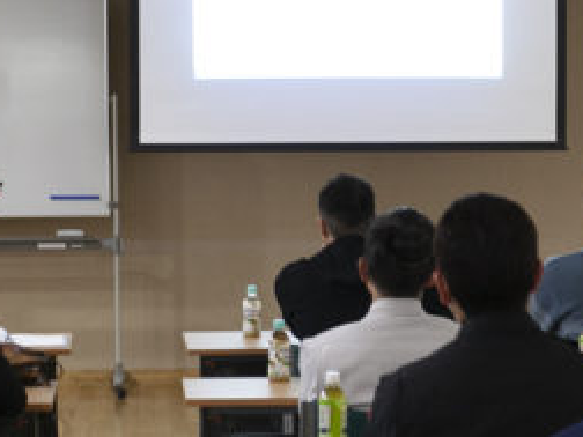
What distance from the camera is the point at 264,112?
7.90 metres

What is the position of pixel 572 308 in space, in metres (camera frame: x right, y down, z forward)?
(0.82, 0.26, 4.55)

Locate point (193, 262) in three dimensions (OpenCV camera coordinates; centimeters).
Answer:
(-54, 24, 866)

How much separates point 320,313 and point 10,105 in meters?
3.77

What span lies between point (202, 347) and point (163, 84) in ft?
9.23

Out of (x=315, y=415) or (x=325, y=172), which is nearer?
(x=315, y=415)

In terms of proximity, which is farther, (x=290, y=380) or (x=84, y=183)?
(x=84, y=183)

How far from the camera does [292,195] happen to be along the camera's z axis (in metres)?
8.65

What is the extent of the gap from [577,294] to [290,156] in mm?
4187

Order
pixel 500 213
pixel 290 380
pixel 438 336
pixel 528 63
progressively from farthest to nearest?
pixel 528 63 > pixel 290 380 > pixel 438 336 > pixel 500 213

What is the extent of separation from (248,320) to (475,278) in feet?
8.61

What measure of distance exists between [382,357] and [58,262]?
515 centimetres

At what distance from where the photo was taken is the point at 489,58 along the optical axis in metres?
7.94

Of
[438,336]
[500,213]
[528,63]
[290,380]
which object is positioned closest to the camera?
[500,213]

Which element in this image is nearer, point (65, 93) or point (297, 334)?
point (297, 334)

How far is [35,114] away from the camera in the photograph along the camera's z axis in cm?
818

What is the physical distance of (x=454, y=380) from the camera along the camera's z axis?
2815mm

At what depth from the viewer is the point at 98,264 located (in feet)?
28.2

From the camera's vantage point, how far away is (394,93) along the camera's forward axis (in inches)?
313

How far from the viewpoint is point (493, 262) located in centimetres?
295

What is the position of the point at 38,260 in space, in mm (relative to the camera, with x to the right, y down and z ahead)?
(-1385, 226, 8581)

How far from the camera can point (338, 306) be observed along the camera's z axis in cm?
486

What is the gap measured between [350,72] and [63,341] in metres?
3.08
